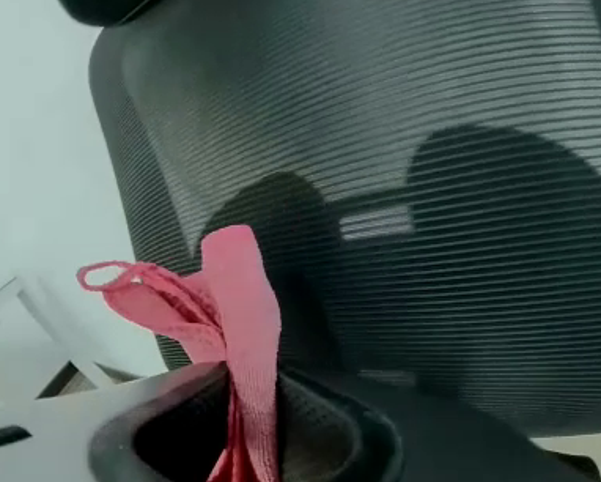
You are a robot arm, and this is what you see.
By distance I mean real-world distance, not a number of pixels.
The spot at pixel [387, 314] and the spot at pixel [254, 150] sit about 130 millimetres from each other.
Relative to the camera, the spot at pixel [200, 396] sits at a depth of 68 millimetres.
Of the spot at pixel [47, 131] and the spot at pixel [254, 150], the camera is farther from the spot at pixel [47, 131].
